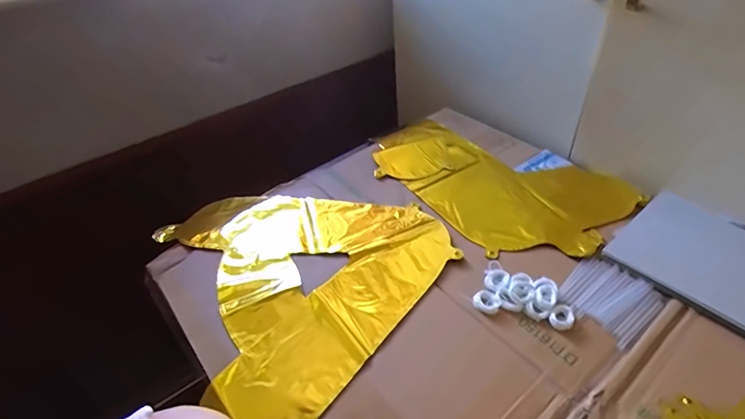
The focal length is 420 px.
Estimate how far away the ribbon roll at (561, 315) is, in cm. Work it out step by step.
Endpoints: (548, 318), (575, 318)
Physical span ≈ 2.8 cm
Span in pixels = 575 - 548 = 27 px
Depth = focal length × physical span / span in pixels = 420 × 2.8 / 27 = 43.6 cm
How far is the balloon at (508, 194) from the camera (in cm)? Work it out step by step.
Endpoints: (379, 138), (628, 216)
Physical span ≈ 39.2 cm
Span in pixels = √((628 - 379)² + (216 - 138)²) = 261 px
Depth = focal length × physical span / span in pixels = 420 × 39.2 / 261 = 63.1 cm
